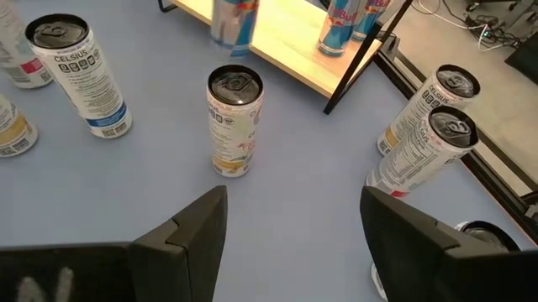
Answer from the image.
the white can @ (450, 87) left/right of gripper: right
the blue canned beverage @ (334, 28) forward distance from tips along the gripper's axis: 389mm
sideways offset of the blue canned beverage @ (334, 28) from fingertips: 91mm to the right
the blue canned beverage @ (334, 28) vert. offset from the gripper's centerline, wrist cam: 87mm up
